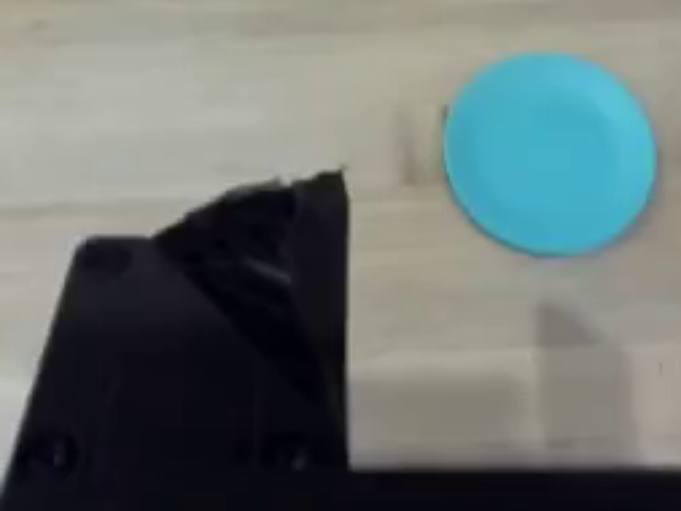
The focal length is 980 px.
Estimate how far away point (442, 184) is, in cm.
53.3
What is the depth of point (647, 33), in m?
0.562
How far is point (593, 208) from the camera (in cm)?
52.3
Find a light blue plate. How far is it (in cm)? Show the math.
Position in the image: (550, 138)
Edge pixels: (445, 154), (655, 154)
Apparent size = 655 - 445 = 210 px
Real size ≈ 11.4 cm
Depth = focal length · real size / apparent size = 980 · 11.4 / 210 = 53.2 cm
